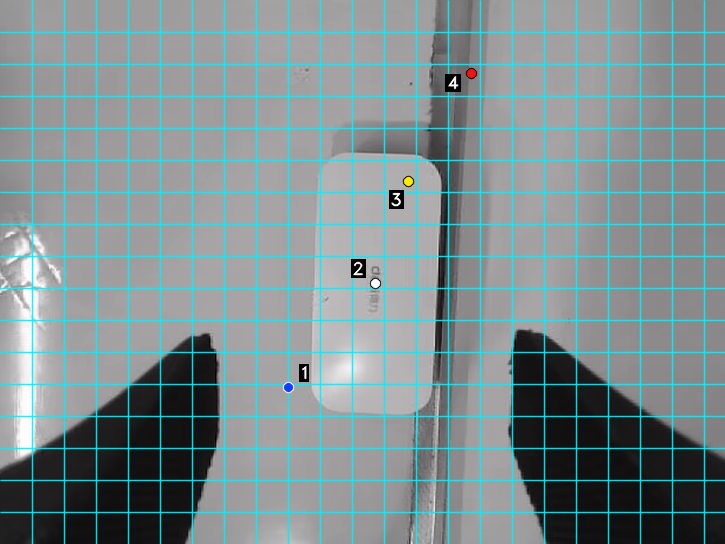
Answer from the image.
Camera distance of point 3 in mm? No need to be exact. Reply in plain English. Around 281mm.
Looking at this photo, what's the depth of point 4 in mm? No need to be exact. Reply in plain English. I'd say 307mm.
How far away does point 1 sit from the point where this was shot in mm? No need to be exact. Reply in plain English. About 324mm.
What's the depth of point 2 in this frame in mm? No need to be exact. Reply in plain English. 284mm, roughly.
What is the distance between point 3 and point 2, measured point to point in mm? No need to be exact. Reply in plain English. My estimate is 53mm.
